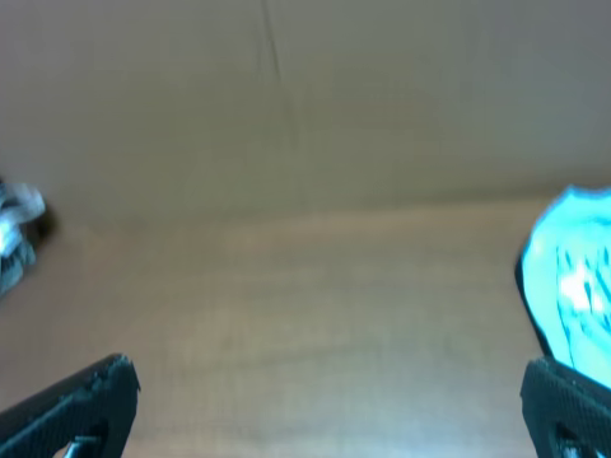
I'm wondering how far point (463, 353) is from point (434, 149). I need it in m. around 0.290m
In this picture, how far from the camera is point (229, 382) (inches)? around 19.2in
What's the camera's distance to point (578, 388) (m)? around 0.073m
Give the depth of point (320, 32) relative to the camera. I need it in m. around 0.493m
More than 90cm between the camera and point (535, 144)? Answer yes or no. no
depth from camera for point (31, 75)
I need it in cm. around 57.7cm
